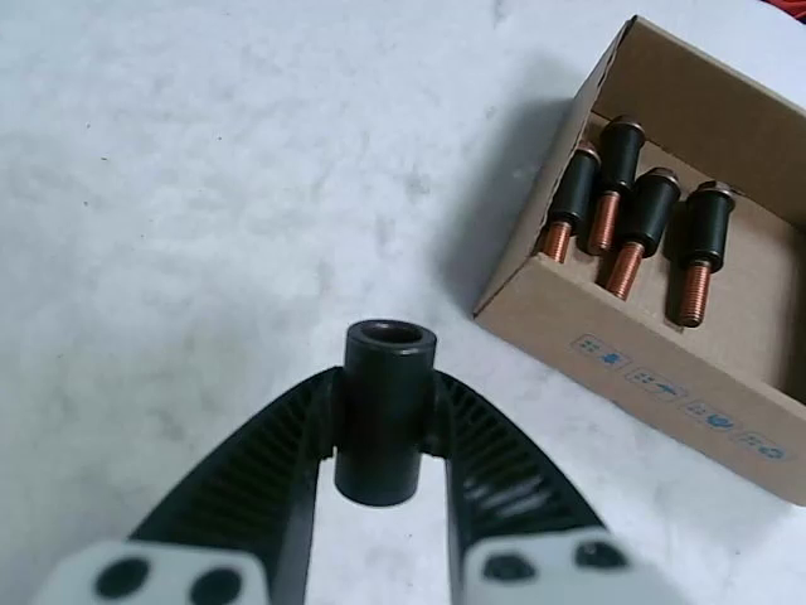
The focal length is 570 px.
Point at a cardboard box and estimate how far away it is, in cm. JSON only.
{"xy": [630, 366], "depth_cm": 19.5}
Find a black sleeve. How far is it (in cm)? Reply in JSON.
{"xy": [384, 403], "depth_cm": 12.1}
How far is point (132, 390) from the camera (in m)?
0.19
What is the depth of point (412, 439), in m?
0.12
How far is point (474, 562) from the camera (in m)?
0.08
